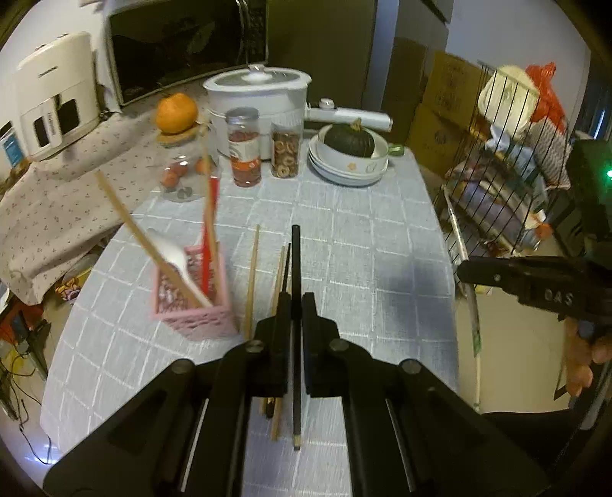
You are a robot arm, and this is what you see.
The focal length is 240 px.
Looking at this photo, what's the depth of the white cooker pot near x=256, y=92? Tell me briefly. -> Close to 359 millimetres.
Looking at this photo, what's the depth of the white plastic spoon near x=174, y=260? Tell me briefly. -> Close to 214 millimetres.
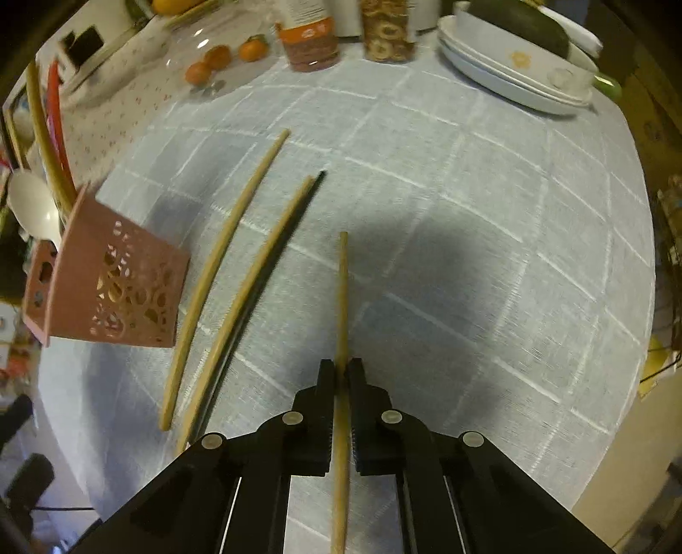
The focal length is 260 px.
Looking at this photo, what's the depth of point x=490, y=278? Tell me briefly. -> Close to 129 millimetres.
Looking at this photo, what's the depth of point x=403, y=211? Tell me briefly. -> Close to 144 millimetres.
